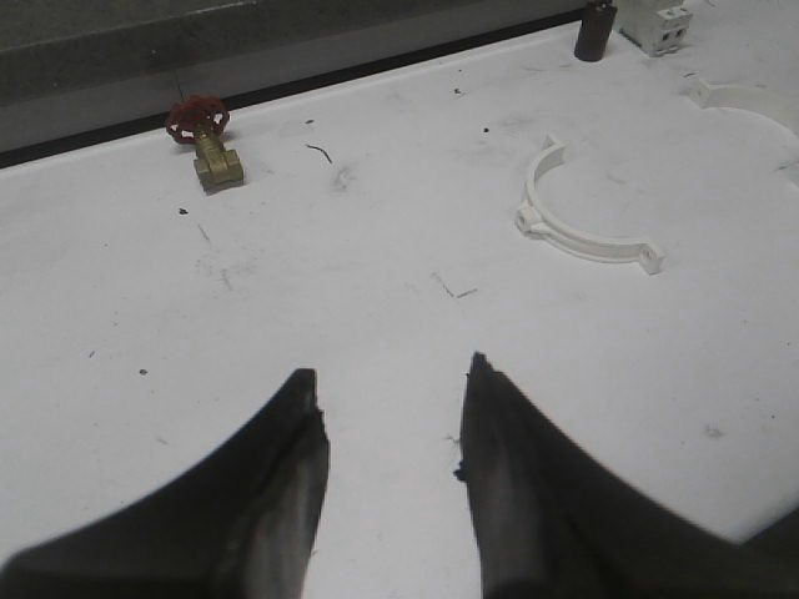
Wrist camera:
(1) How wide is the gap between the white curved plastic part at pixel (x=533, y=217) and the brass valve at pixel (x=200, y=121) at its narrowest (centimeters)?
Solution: 21.7
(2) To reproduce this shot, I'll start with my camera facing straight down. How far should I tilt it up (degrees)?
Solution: 37
